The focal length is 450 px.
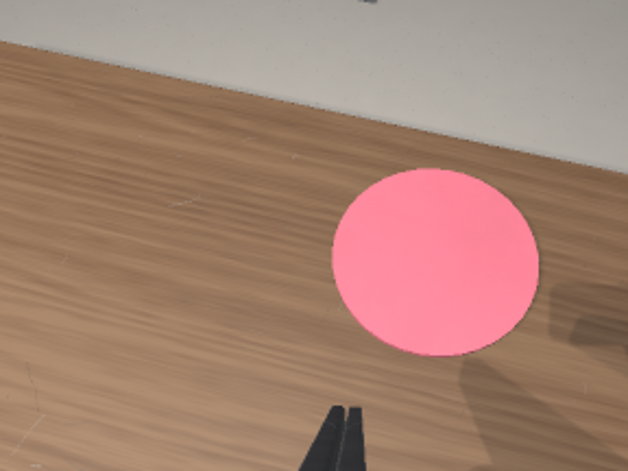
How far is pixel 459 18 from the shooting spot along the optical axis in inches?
48.86

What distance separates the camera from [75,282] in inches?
9.51

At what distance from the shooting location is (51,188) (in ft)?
0.89

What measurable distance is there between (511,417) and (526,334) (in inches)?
1.55

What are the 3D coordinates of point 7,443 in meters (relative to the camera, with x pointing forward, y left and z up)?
(0.208, 0.123, -0.088)

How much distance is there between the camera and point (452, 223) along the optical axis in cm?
22.5

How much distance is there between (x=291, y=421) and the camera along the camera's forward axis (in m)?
0.19

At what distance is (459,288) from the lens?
20.8 centimetres

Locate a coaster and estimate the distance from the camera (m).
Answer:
[435, 262], 0.216 m

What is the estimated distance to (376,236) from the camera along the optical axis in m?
0.23

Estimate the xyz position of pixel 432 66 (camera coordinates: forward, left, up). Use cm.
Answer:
(116.6, -32.2, 43.4)

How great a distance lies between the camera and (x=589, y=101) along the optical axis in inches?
41.48
